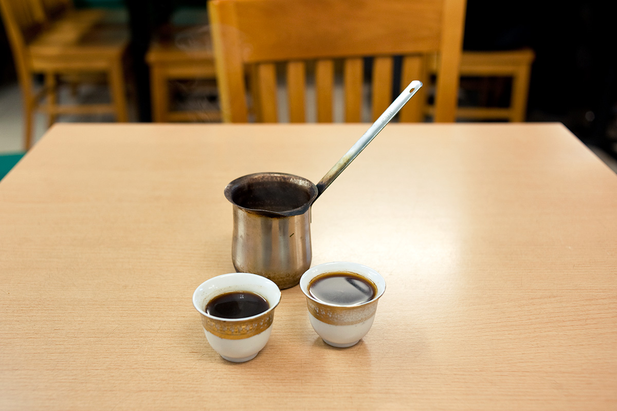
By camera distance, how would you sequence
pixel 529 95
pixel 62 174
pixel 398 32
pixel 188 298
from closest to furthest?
1. pixel 188 298
2. pixel 62 174
3. pixel 398 32
4. pixel 529 95

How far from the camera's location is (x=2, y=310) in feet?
1.87

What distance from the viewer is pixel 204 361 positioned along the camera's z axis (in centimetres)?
50

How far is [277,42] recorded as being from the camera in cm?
112

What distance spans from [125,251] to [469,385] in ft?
1.45

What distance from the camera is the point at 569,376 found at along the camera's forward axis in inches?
18.9

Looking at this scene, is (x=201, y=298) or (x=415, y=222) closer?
(x=201, y=298)

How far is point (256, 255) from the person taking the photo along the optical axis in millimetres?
570

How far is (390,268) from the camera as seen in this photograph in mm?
646

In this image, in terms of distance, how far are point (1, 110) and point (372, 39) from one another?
3072 millimetres

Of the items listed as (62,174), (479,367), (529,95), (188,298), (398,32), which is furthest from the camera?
(529,95)

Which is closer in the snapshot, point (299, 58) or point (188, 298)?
point (188, 298)

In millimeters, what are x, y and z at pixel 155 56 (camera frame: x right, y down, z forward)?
(-665, -645, 2295)

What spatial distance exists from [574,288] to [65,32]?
8.92 ft

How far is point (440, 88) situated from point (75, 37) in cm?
203

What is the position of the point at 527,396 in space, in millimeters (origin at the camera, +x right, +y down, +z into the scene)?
(190, 166, 458)

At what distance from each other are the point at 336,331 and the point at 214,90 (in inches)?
103

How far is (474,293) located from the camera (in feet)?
1.96

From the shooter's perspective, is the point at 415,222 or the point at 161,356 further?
the point at 415,222

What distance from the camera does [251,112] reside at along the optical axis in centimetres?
254

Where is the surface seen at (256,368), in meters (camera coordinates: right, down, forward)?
(-0.05, 0.15, 0.49)

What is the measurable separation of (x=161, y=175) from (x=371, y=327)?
0.50 metres

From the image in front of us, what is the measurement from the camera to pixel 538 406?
1.47 ft
